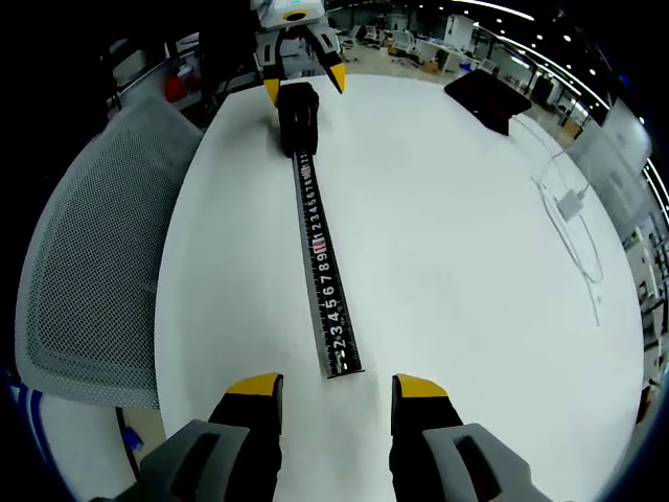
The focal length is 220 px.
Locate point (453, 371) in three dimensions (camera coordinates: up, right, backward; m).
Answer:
(-0.086, 0.094, -0.147)

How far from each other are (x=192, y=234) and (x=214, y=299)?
8.4 cm

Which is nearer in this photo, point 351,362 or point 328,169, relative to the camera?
point 351,362

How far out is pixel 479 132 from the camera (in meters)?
0.290

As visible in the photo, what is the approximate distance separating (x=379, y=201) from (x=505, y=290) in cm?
15.9

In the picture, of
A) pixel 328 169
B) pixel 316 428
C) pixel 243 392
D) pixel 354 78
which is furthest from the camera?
pixel 354 78

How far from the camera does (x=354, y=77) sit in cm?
39.3

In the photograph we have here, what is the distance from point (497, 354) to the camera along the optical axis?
150 mm

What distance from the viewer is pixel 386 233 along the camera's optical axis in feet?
0.651

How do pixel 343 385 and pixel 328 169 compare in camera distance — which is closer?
pixel 343 385

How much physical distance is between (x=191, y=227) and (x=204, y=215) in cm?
1.9

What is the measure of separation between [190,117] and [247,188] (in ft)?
4.531

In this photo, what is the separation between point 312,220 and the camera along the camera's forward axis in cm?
20.0

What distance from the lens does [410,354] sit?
0.509 feet

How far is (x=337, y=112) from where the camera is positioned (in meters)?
0.292

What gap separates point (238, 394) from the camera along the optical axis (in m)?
0.080

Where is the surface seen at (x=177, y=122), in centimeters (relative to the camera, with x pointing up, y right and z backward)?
(25.4, -28.4, -25.6)
